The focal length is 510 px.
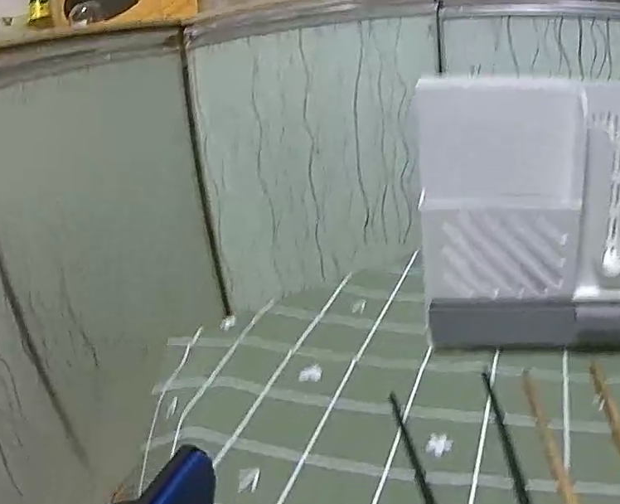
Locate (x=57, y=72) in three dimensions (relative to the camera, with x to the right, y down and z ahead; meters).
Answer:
(-0.364, -0.254, 0.624)

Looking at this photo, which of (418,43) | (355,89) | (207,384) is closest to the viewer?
(207,384)

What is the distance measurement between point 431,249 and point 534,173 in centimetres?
8.3

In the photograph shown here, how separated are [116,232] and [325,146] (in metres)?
0.36

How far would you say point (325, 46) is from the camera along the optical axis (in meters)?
0.75

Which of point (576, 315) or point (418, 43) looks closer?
point (576, 315)

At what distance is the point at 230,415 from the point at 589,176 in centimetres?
27.5

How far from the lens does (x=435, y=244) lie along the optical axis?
32.0cm

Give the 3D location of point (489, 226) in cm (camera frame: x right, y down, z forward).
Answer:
(11.2, -1.7, 30.6)

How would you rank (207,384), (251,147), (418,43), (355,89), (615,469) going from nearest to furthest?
1. (615,469)
2. (207,384)
3. (418,43)
4. (355,89)
5. (251,147)

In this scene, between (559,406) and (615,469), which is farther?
(559,406)

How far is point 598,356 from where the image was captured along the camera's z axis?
306 millimetres

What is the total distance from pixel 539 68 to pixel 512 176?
431mm

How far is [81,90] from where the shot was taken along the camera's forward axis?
2.199 feet

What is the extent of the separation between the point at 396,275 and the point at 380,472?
247 mm

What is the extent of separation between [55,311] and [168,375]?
1.184ft

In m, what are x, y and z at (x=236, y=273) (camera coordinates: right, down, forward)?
(-0.144, 0.039, 0.993)

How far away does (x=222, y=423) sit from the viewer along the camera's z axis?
0.31 meters

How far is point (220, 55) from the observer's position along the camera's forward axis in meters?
0.83

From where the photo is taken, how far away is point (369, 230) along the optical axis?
2.748ft

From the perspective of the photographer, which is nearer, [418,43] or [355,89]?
[418,43]

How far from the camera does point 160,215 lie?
854mm

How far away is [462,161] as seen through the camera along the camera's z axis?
1.030ft
